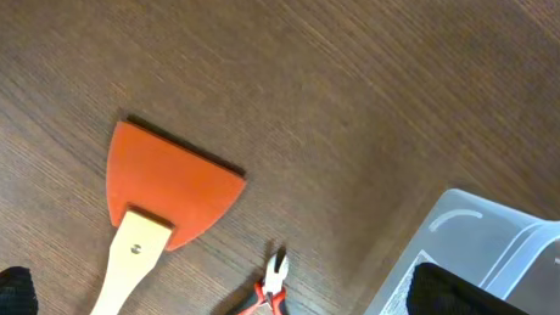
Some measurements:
> From the camera's view, which side of the gripper, left or right, is the same side the wooden handle at pixel <141, 237> is on?
A) left B) right
A
> If the photo were rotated 360 degrees, which side would the orange scraper at pixel <173, 190> end up on, left or right?
A) left B) right
A
> Counting sideways only, which of the orange scraper at pixel <173, 190> or the red-handled pliers at pixel <268, 293> sits farther from the left side of the frame?
A) the orange scraper B) the red-handled pliers
B
> Were the red-handled pliers at pixel <268, 293> swapped with the wooden handle at pixel <141, 237>, would the red-handled pliers at pixel <268, 293> move toward the left side of the frame?
A) no B) yes
B
> Suppose you tipped the photo onto its side so its top edge faced right. Which of the wooden handle at pixel <141, 237> or the red-handled pliers at pixel <268, 293> would sit nearer the right edge?
A) the red-handled pliers B) the wooden handle
B
